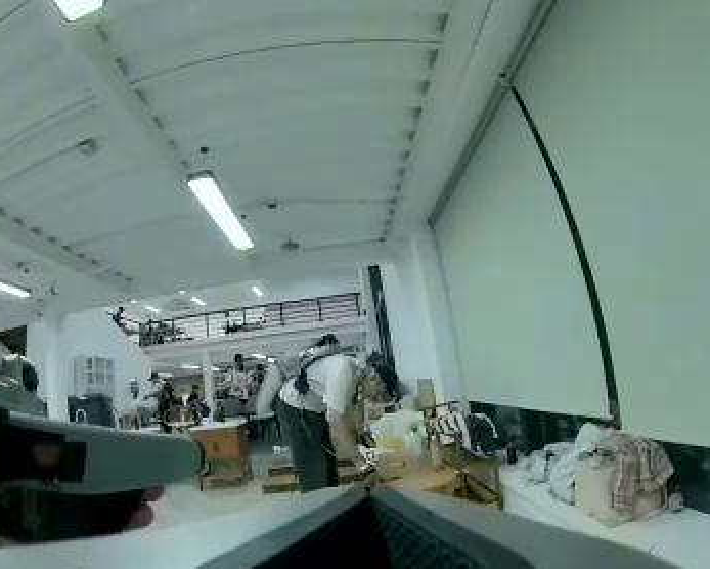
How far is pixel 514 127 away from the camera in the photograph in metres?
1.618

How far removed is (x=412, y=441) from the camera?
7.385ft

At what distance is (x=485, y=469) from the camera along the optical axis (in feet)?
6.005

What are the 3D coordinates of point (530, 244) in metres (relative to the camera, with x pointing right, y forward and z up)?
(0.994, 1.614, 0.251)

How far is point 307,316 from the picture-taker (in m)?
4.694

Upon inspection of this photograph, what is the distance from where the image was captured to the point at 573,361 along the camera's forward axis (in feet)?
4.220

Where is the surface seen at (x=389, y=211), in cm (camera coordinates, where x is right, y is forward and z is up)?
(40.4, 362.9, 86.2)

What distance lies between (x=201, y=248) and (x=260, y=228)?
0.830 m

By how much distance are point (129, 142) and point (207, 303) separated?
328.7 cm

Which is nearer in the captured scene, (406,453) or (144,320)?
(406,453)

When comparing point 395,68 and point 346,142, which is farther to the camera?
point 346,142

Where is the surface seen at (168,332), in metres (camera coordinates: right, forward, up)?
(-3.136, 4.737, -0.728)

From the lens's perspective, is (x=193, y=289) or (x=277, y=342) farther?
(x=277, y=342)

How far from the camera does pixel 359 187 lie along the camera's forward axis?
3099mm

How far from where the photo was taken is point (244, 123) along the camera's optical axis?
6.866 ft

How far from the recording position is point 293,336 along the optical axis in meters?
4.594

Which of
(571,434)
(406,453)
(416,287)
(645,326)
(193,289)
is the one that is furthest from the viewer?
(193,289)

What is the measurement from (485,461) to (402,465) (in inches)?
23.38

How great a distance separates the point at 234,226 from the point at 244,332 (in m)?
2.340

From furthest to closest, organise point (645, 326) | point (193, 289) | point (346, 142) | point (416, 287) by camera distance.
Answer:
point (193, 289)
point (416, 287)
point (346, 142)
point (645, 326)

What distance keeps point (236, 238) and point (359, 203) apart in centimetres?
133.8

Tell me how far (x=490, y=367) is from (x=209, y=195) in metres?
2.515

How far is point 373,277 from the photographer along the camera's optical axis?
4.646m
